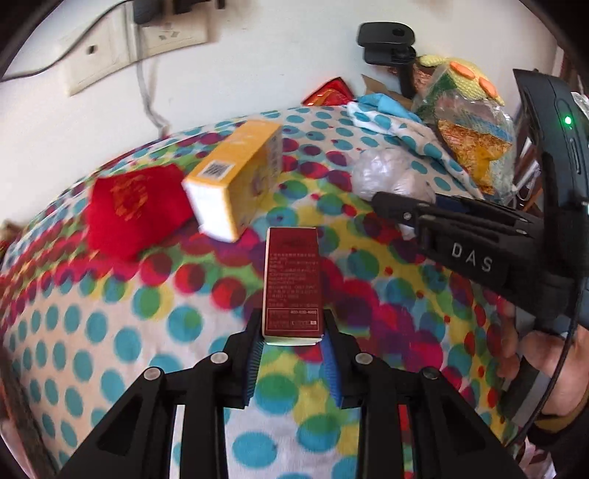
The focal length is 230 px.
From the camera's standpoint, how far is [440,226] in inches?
3.30

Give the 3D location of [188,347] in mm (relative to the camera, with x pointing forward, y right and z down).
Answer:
(115, -60, 54)

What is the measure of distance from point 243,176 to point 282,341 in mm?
95

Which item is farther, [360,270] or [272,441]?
[360,270]

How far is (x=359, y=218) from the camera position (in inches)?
6.81

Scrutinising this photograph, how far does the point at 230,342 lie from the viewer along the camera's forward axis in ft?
0.286

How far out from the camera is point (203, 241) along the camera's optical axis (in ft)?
0.505

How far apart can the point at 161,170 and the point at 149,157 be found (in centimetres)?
10.4

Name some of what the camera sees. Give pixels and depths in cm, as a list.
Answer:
- yellow box [235, 181]: 12.1 cm
- polka-dot blanket [110, 331]: 11.2 cm
- red pouch [134, 210]: 12.2 cm
- dark red box [292, 282]: 10.9 cm

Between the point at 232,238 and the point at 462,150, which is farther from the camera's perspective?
the point at 462,150

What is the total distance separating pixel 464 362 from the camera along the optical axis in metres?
0.112

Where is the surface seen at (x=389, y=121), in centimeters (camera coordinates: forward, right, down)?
(22.8, 12.4, -16.7)

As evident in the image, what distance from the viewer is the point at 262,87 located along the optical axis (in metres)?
0.238

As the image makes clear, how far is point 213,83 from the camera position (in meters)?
0.205

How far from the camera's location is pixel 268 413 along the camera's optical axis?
100mm

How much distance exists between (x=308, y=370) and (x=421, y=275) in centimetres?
10.6

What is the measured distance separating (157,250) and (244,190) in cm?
8.0

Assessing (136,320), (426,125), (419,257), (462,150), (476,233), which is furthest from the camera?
(426,125)
